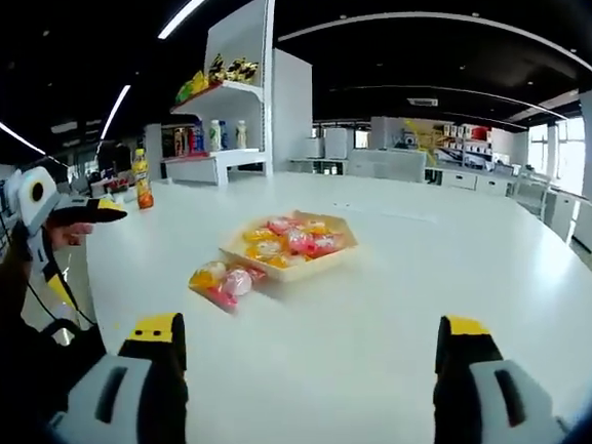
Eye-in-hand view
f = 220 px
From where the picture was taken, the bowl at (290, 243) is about 29.0 cm away.
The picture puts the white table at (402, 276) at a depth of 25.7 cm.
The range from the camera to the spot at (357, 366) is 14.2 cm.
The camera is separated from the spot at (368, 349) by 15.8 cm.
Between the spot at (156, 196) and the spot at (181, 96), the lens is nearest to the spot at (156, 196).
